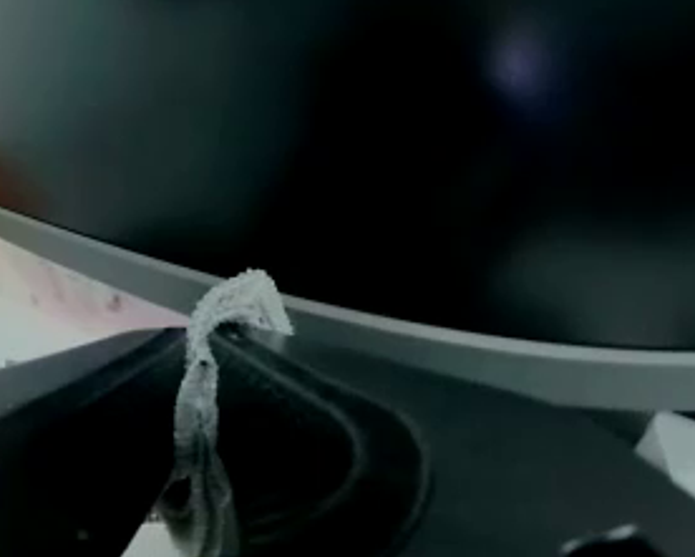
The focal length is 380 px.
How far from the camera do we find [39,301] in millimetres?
232

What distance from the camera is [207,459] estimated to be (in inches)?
4.27

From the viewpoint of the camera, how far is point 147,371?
0.085 meters

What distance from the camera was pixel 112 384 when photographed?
7.8 centimetres

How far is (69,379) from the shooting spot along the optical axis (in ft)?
0.237

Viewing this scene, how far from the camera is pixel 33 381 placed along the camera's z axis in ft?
0.222

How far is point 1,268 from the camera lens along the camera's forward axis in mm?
227

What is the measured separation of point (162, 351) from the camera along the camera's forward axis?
0.298 feet

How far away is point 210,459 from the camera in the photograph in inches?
4.29
